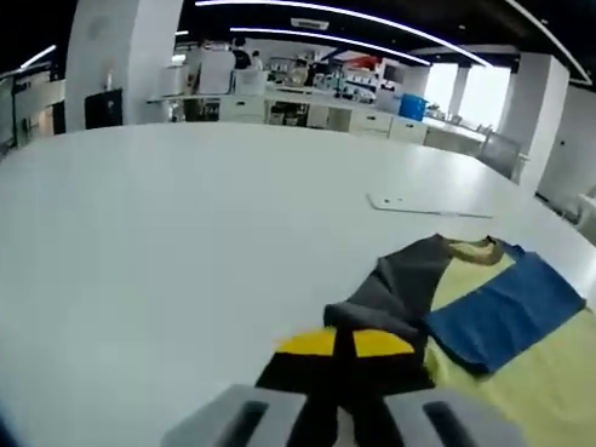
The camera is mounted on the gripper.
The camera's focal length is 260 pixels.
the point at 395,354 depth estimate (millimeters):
81
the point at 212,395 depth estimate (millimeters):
147
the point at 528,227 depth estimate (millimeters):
416
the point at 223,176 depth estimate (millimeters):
471
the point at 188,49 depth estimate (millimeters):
4397
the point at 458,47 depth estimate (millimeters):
3464
